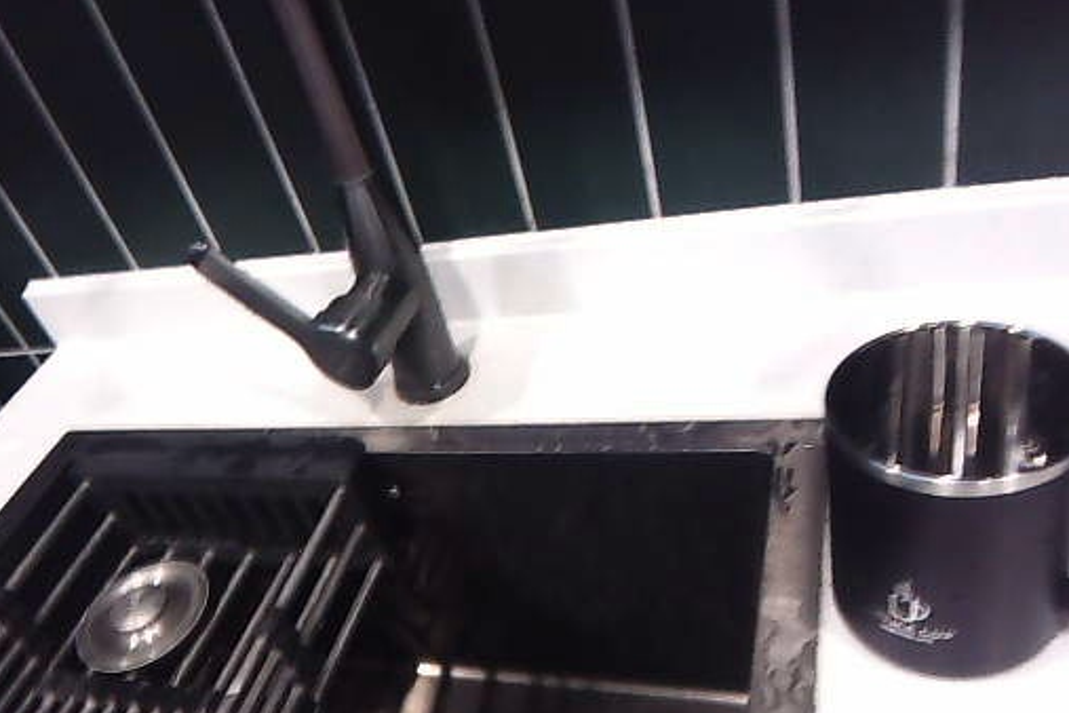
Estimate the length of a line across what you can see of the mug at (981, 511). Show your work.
True size ~ 12.8 cm
Edge pixels: (981, 323), (981, 673)
Apparent size = 673 - 323 = 350 px
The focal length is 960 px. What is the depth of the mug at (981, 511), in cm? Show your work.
Distance = focal length * true size / apparent size = 960 * 12.8 / 350 = 35.1 cm
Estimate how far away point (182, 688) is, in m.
0.56
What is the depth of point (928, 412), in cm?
36.0
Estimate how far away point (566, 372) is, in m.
0.58
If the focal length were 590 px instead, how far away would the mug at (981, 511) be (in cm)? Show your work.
Distance = focal length * true size / apparent size = 590 * 12.8 / 350 = 21.6 cm
